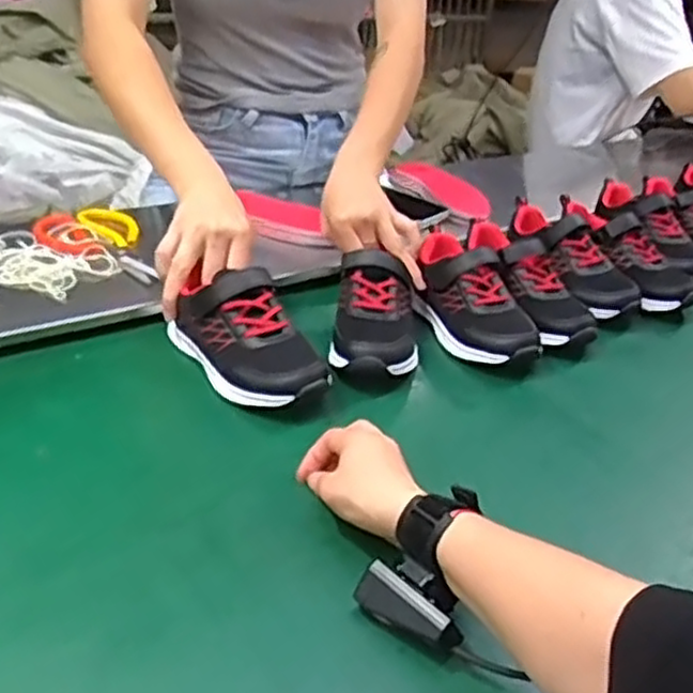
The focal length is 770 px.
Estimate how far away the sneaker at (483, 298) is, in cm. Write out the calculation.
Opposite edges: (429, 233), (501, 366)
Physical size parallel to the image plane ≈ 16.2 cm
Size in the image = √((501 − 429)² + (366 − 233)²) = 151 px
Depth = focal length × physical size ÷ size in the image = 770 × 16.2 ÷ 151 = 82.6 cm
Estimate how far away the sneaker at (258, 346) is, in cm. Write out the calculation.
Opposite edges: (196, 266), (287, 406)
Physical size parallel to the image plane ≈ 15.2 cm
Size in the image = √((287 − 196)² + (406 − 266)²) = 167 px
Depth = focal length × physical size ÷ size in the image = 770 × 15.2 ÷ 167 = 70.1 cm
